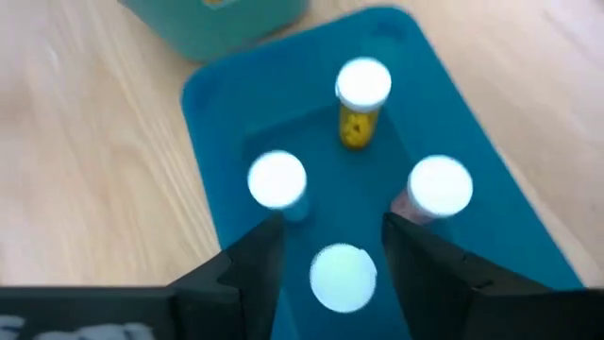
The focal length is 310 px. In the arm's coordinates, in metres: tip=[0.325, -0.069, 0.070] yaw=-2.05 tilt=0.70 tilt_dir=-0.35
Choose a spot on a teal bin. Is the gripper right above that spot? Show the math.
Teal bin: pixel (206, 27)
Spot straight below the gripper: (336, 245)
Offset right in the image: about -0.079 m
Offset up in the image: about 0.136 m
Image right, in the arm's axes = (cos(yaw), sin(yaw)) = (cos(-2.05), sin(-2.05)) = (-0.461, -0.887)
Image up, in the arm's axes = (-sin(yaw), cos(yaw)) = (0.887, -0.461)
Move = offset right * image right + offset up * image up = -0.079 * (-0.461, -0.887) + 0.136 * (0.887, -0.461) = (0.157, 0.007) m
Target = tip + move = (0.325, -0.069) + (0.157, 0.007) = (0.482, -0.062) m
Length of the move = sqrt(0.157^2 + 0.007^2) = 0.157 m
Lined up (within 0.02 m)? 0.157 >= 0.02, so no
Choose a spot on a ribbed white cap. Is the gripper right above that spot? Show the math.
Ribbed white cap: pixel (277, 174)
Spot straight below the gripper: (336, 245)
Offset right in the image: about -0.025 m
Offset up in the image: about 0.026 m
Image right, in the arm's axes = (cos(yaw), sin(yaw)) = (cos(-2.05), sin(-2.05)) = (-0.461, -0.887)
Image up, in the arm's axes = (-sin(yaw), cos(yaw)) = (0.887, -0.461)
Move = offset right * image right + offset up * image up = -0.025 * (-0.461, -0.887) + 0.026 * (0.887, -0.461) = (0.035, 0.010) m
Target = tip + move = (0.325, -0.069) + (0.035, 0.010) = (0.360, -0.059) m
Length of the move = sqrt(0.035^2 + 0.010^2) = 0.036 m
Lined up (within 0.02 m)? 0.036 >= 0.02, so no
